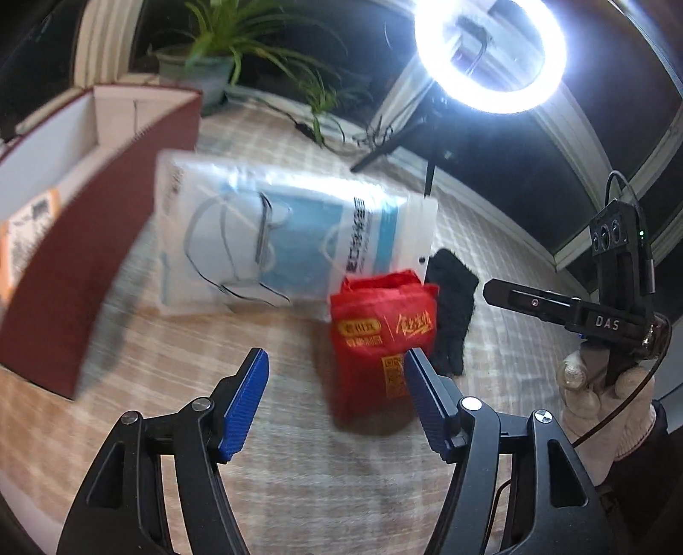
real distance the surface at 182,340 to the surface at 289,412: 10.0 centimetres
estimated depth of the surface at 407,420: 21.8 centimetres
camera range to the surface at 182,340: 17.5 centimetres
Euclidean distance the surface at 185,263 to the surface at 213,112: 36.3 centimetres
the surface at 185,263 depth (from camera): 16.5 centimetres
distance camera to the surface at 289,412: 18.3 centimetres
